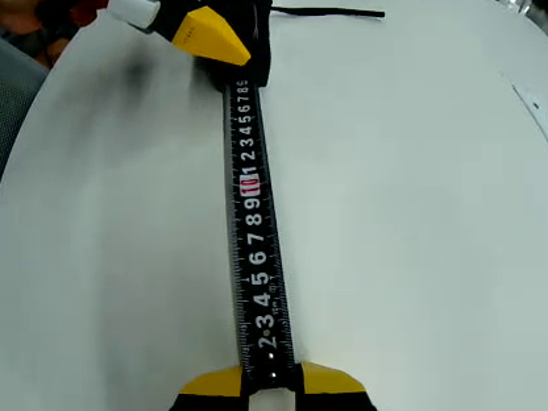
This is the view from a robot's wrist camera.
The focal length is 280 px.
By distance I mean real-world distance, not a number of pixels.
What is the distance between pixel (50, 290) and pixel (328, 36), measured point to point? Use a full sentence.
Pixel (50, 290) and pixel (328, 36) are 318 mm apart.
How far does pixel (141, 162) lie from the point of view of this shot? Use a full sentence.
The depth of pixel (141, 162) is 174 mm.
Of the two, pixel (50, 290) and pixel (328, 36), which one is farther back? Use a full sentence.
Looking at pixel (50, 290) and pixel (328, 36), the one further back is pixel (328, 36).
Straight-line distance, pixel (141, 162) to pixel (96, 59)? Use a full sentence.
The distance from pixel (141, 162) to pixel (96, 59) is 207 mm.
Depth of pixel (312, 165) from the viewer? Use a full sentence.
In this image, the depth of pixel (312, 165) is roughly 167 mm.
